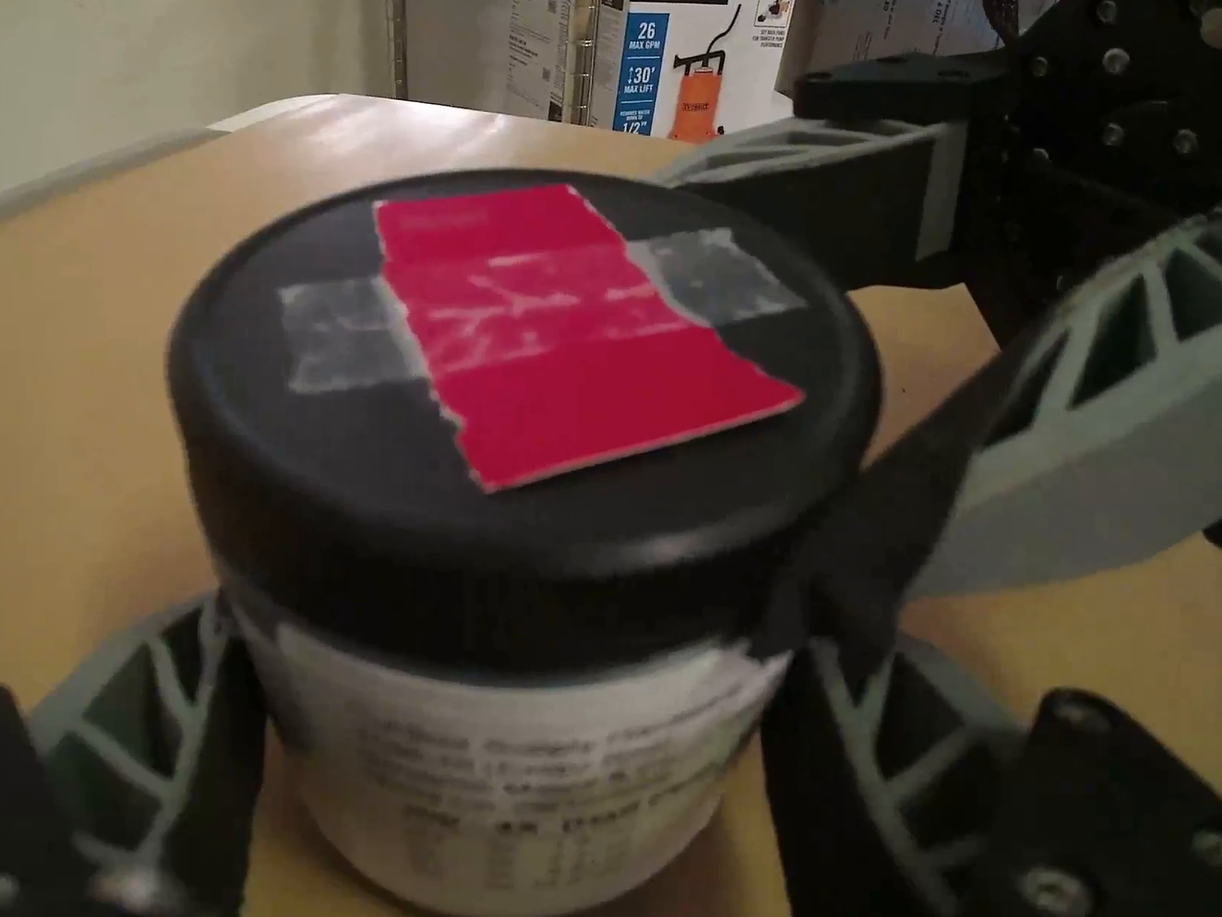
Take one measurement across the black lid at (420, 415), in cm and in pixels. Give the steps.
True size ≈ 6.1 cm
Edges: (172, 402), (866, 441)
Size in the image = √((866 − 172)² + (441 − 402)²) = 695 px
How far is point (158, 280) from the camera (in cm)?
23.9
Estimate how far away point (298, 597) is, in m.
0.06
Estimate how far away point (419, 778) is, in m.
0.07
